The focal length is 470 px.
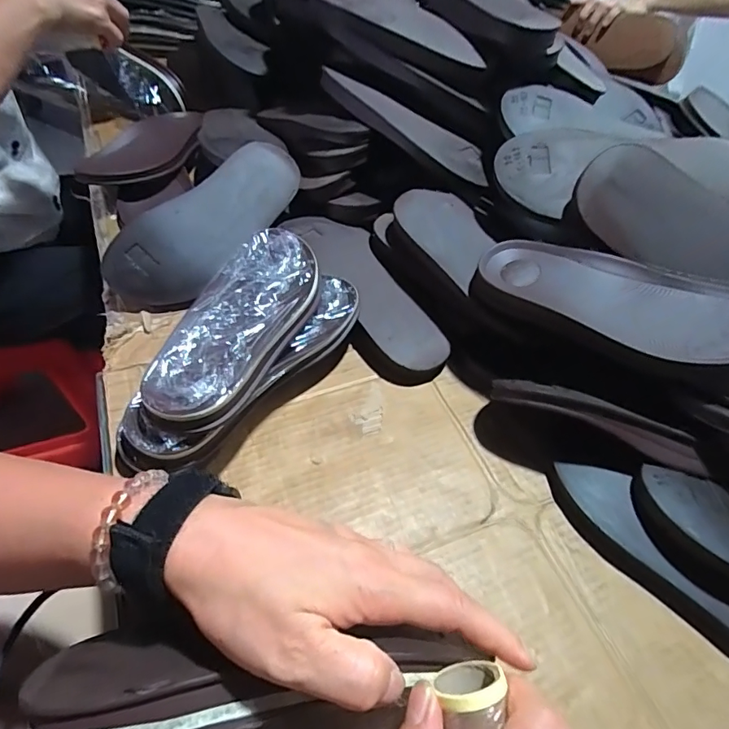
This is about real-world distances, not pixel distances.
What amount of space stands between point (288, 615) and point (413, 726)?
6.4 cm

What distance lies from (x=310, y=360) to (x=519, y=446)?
17.4 cm

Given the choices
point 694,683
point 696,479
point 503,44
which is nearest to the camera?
point 694,683

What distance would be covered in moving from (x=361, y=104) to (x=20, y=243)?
0.58 meters

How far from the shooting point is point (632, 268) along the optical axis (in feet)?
1.15

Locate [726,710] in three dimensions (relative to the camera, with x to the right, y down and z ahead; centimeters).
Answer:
(20.2, 19.3, 26.1)

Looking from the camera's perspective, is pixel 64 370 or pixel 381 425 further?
pixel 64 370

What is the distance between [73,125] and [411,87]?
247.9 centimetres

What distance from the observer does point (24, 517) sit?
0.22 meters

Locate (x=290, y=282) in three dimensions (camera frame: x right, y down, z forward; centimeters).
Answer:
(-6.0, -6.6, 37.9)

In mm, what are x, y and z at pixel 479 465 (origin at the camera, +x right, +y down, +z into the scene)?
(87, 76, 353)

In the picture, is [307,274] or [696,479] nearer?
[696,479]

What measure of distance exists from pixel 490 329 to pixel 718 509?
0.628 feet

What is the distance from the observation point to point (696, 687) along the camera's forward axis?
0.877ft

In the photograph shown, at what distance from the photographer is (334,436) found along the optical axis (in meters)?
0.36

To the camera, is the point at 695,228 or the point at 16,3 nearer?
the point at 695,228

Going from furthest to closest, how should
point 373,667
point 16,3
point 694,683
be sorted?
point 16,3, point 694,683, point 373,667

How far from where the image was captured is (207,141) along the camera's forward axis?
498 mm

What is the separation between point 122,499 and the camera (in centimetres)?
21.1

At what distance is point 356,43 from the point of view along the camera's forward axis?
0.45 m

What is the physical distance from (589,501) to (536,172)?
261 millimetres

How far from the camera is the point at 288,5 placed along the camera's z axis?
547 mm

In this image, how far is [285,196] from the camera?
465mm
